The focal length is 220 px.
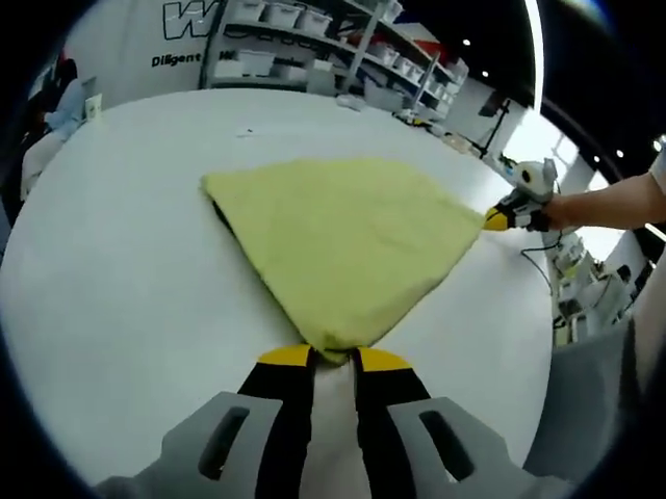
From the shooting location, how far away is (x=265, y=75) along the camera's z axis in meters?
1.616

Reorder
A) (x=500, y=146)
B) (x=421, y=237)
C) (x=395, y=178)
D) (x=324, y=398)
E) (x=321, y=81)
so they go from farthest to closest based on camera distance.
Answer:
(x=500, y=146), (x=321, y=81), (x=395, y=178), (x=421, y=237), (x=324, y=398)

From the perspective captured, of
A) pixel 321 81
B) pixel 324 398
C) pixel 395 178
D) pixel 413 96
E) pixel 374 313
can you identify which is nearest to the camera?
pixel 324 398

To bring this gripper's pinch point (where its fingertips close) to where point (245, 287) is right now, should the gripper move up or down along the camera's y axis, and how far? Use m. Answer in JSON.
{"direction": "up", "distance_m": 0.024}

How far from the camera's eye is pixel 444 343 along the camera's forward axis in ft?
0.507

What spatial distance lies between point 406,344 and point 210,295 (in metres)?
0.140

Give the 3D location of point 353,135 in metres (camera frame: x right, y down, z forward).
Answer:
(0.038, -0.266, 0.470)

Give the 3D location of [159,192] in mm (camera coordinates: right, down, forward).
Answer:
(-180, -57, 165)

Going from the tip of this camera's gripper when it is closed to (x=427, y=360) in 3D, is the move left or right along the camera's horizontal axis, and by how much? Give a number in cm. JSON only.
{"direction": "right", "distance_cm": 7.0}

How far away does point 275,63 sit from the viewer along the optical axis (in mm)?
1804

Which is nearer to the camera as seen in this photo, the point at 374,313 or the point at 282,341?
the point at 282,341

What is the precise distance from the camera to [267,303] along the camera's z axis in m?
0.136

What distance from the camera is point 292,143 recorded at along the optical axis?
0.327 meters

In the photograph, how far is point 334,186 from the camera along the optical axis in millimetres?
247

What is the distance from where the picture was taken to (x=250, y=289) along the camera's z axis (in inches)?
5.44

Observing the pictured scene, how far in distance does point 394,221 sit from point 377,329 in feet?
0.436

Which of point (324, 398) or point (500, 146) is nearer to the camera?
point (324, 398)

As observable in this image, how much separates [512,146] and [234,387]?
608.0cm

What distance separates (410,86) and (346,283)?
4250 mm

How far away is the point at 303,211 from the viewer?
0.197 metres

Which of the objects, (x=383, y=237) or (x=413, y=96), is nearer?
(x=383, y=237)

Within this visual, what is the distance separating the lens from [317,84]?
5.680 feet

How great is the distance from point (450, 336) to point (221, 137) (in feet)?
1.293

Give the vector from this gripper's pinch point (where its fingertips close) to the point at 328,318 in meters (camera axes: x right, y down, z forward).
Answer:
(-0.003, -0.008, 0.005)

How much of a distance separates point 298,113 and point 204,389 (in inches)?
23.28

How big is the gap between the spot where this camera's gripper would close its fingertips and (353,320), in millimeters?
16

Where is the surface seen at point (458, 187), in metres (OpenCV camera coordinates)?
(0.304, -0.153, 0.480)
